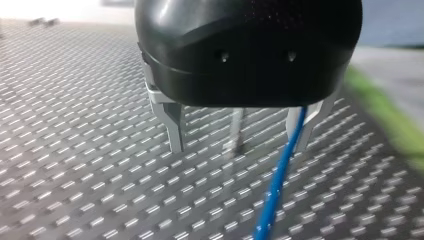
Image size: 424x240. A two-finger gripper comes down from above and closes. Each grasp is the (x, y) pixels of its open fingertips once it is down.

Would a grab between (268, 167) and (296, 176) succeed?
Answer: Yes

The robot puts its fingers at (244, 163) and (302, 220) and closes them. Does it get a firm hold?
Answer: No

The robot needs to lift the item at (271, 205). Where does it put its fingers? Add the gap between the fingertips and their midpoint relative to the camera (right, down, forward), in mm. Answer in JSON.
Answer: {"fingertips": [[260, 223], [287, 165]], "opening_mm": 69, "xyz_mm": [42, 43, 212]}

